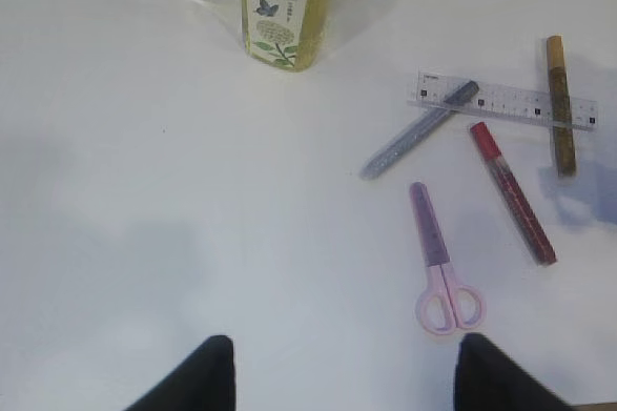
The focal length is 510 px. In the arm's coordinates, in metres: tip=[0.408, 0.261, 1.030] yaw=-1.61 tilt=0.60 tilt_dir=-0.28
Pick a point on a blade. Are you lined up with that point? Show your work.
Blade: pixel (435, 251)
Going straight down, the gripper lands at: (280, 352)
Error right in the image ≈ 0.118 m
Error up in the image ≈ 0.079 m
Image right, in the arm's axes = (cos(yaw), sin(yaw)) = (cos(-1.61), sin(-1.61)) = (-0.039, -0.999)
Image up, in the arm's axes = (-sin(yaw), cos(yaw)) = (0.999, -0.039)
Move = error right × image right + error up × image up = 0.118 × (-0.039, -0.999) + 0.079 × (0.999, -0.039) = (0.074, -0.121) m
New position = tip + move = (0.408, 0.261) + (0.074, -0.121) = (0.482, 0.140) m
Distance to move = √(0.074² + (-0.121)²) = 0.142 m
Lined up (within 0.02 m)? 0.142 ≥ 0.02, so no
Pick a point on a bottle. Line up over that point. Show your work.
Bottle: pixel (284, 29)
Going straight down, the gripper lands at: (280, 352)
Error right in the image ≈ -0.009 m
Error up in the image ≈ 0.226 m
Image right, in the arm's axes = (cos(yaw), sin(yaw)) = (cos(-1.61), sin(-1.61)) = (-0.039, -0.999)
Image up, in the arm's axes = (-sin(yaw), cos(yaw)) = (0.999, -0.039)
Move = error right × image right + error up × image up = -0.009 × (-0.039, -0.999) + 0.226 × (0.999, -0.039) = (0.226, 0.000) m
New position = tip + move = (0.408, 0.261) + (0.226, 0.000) = (0.634, 0.261) m
Distance to move = √(0.226² + 0.000²) = 0.226 m
Already lined up (within 0.02 m)? 0.226 ≥ 0.02, so no
